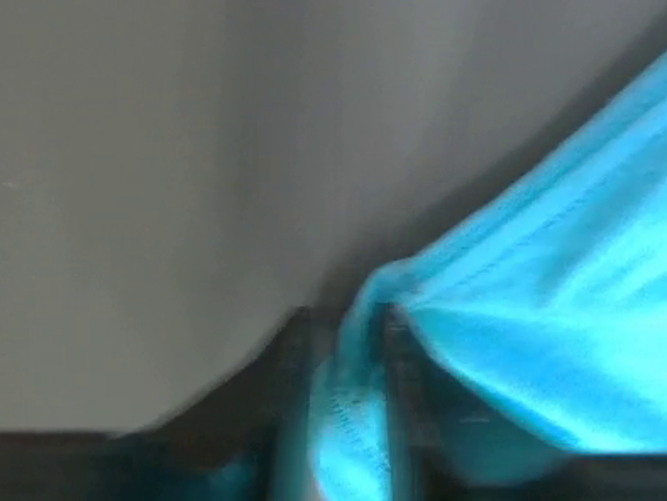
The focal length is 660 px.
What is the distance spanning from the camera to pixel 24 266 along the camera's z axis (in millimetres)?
157

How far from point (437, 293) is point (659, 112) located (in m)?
0.056

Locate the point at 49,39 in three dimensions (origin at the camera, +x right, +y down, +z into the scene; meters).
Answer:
(-0.058, -0.043, 0.135)

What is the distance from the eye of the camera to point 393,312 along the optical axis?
137mm

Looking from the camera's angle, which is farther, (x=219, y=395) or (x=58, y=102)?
(x=58, y=102)

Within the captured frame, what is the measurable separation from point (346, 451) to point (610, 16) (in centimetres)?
10.7

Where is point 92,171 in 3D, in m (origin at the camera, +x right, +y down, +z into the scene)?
(-0.053, -0.017, 0.145)

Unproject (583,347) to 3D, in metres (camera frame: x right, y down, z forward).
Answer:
(0.053, 0.021, 0.140)

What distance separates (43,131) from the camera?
0.143 metres

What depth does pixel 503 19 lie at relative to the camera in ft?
0.408

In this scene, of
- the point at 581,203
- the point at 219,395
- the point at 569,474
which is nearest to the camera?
the point at 569,474

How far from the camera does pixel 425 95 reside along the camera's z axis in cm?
13.1

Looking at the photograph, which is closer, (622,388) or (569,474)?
(569,474)

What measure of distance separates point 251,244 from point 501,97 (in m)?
0.062

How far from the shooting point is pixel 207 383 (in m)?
0.164

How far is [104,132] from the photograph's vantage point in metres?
0.141

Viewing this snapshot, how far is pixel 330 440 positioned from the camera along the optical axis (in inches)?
6.04

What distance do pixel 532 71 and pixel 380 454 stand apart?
8.9 cm

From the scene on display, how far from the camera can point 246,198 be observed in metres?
0.144

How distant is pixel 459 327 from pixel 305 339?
37 mm

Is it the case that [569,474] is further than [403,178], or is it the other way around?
[403,178]

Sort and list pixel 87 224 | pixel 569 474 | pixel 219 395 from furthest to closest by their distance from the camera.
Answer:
pixel 87 224, pixel 219 395, pixel 569 474

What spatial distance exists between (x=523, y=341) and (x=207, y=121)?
8.2 centimetres
